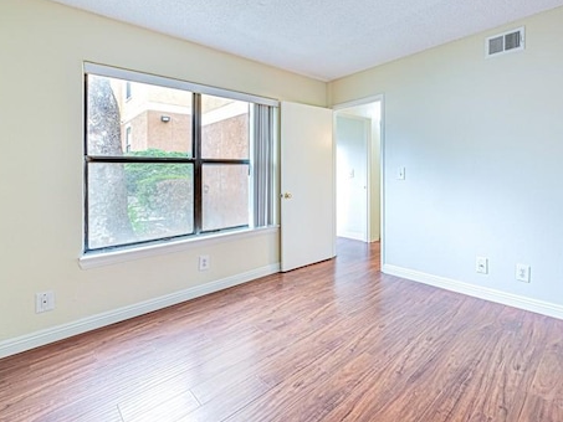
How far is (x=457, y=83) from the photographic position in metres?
2.69

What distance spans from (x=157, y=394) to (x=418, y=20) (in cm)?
306

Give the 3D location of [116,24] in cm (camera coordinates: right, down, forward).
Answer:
(-125, -145, 256)

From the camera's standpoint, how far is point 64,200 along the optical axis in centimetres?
248

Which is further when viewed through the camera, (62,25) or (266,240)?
(266,240)

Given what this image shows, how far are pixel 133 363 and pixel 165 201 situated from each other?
1321 millimetres

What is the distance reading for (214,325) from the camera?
2.55m

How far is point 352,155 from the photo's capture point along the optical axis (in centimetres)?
530

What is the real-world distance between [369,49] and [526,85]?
1424 mm

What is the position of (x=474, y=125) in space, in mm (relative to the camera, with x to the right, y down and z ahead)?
(1749, -771, 2610)

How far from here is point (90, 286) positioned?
2619 millimetres

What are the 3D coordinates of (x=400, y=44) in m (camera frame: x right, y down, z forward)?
(1.14, -1.59, 2.79)

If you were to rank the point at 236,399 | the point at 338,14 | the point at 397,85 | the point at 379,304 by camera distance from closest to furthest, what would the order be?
the point at 236,399
the point at 338,14
the point at 379,304
the point at 397,85

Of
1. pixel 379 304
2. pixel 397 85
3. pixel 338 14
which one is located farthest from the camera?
pixel 397 85

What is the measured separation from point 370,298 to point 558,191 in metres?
1.75

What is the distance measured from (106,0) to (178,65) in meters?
0.69

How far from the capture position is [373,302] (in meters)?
2.78

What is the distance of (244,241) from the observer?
3.46 m

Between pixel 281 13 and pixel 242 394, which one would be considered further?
pixel 281 13

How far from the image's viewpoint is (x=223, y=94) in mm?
3168

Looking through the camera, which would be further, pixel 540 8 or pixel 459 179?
pixel 459 179

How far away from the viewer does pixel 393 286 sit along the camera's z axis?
312cm

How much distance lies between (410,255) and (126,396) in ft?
8.66
